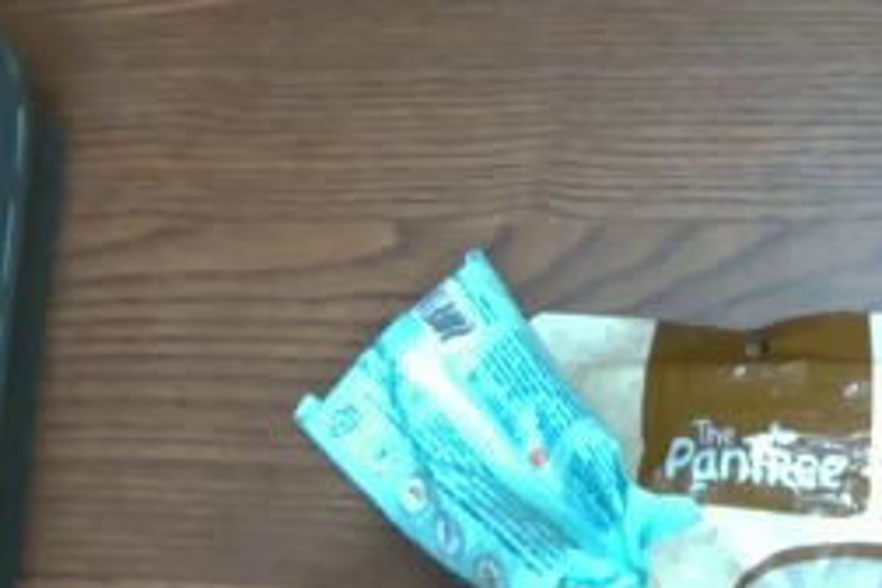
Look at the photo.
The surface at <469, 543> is 2 inches above the work surface.
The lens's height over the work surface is 14 inches.
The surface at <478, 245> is 0 inches above the work surface.
